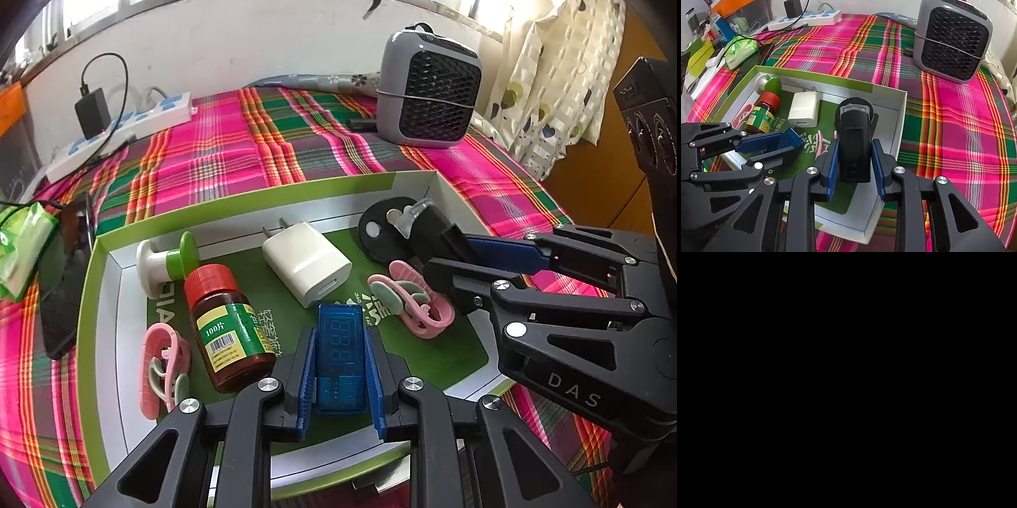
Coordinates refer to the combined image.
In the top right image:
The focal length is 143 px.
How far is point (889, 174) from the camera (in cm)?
7.4
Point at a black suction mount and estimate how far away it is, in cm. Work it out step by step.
Pixel: (855, 137)
Edge pixels: (839, 139), (870, 140)
Size in the image = sqrt((870 - 839)^2 + (140 - 139)^2) = 31 px
Actual size: about 2.5 cm
Depth = focal length * actual size / size in the image = 143 * 2.5 / 31 = 11.5 cm
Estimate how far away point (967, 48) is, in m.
0.139
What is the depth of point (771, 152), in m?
0.109
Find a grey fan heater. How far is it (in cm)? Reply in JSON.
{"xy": [952, 37], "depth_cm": 14.2}
